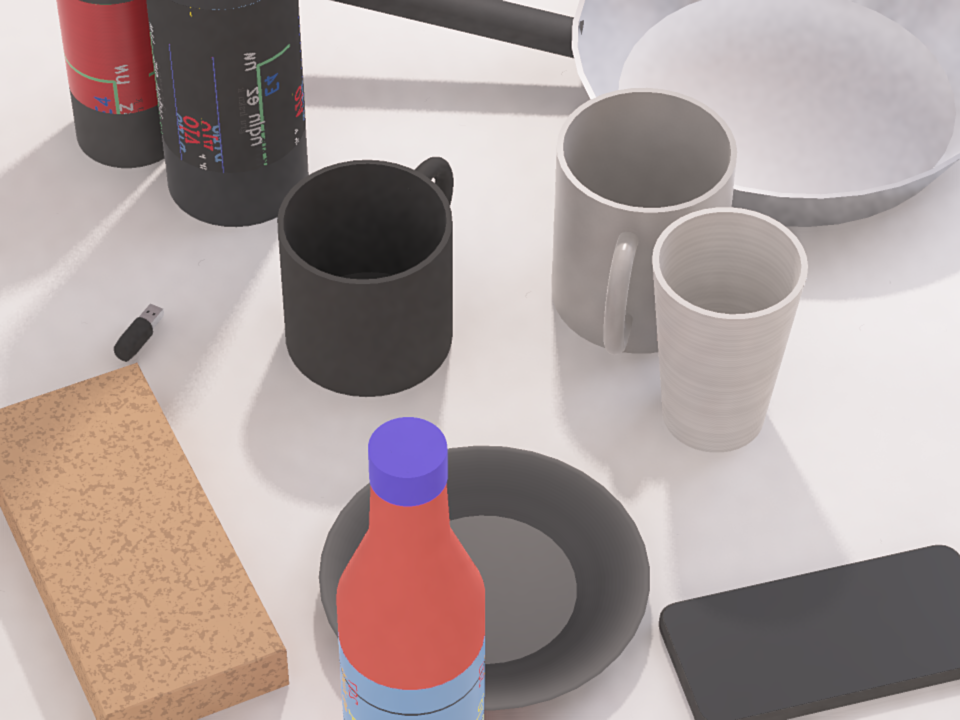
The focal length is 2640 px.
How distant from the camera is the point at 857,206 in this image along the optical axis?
4.503 feet

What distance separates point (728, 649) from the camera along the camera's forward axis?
1206 mm

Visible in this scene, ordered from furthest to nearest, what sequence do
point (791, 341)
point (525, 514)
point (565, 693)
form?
point (791, 341)
point (525, 514)
point (565, 693)

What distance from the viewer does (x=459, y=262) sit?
1.380 metres

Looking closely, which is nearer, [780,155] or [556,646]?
[556,646]

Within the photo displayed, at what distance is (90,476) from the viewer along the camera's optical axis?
124.5 centimetres

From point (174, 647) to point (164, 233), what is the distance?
0.290 metres

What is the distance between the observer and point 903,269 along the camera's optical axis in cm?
137.8

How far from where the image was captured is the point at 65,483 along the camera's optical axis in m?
1.242

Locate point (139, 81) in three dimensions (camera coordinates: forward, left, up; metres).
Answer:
(1.382, 0.178, 0.146)

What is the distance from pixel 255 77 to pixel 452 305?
0.495ft

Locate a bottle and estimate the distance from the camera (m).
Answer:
(410, 591), 1.029 m

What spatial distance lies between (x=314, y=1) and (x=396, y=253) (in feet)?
0.748

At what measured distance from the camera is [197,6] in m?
1.284

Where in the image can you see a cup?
(721,349)

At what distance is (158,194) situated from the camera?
4.632 ft

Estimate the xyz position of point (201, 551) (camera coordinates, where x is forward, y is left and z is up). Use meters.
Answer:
(1.216, 0.128, -0.088)

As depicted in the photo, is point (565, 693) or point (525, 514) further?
point (525, 514)

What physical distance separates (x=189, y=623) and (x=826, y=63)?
0.520 m
